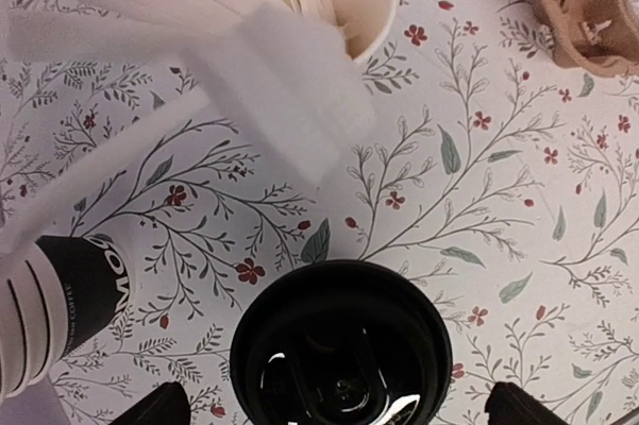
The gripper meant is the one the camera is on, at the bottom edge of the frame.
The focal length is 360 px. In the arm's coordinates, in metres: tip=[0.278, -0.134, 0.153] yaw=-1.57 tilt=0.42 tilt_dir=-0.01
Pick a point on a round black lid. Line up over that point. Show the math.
Round black lid: pixel (341, 356)
Going straight down, the gripper lands at: (338, 368)
Error right in the image: about 0.001 m
Error up in the image: about 0.004 m
Image right, in the arm's axes = (cos(yaw), sin(yaw)) = (cos(-1.57), sin(-1.57)) = (0.001, -1.000)
Image up, in the arm's axes = (-sin(yaw), cos(yaw)) = (1.000, 0.001)
Move = error right * image right + error up * image up = 0.001 * (0.001, -1.000) + 0.004 * (1.000, 0.001) = (0.004, -0.001) m
New position = tip + move = (0.278, -0.134) + (0.004, -0.001) = (0.282, -0.135) m
Length of the move = sqrt(0.004^2 + (-0.001)^2) = 0.004 m
Lined up before the move (within 0.02 m)? 0.004 < 0.02, so yes
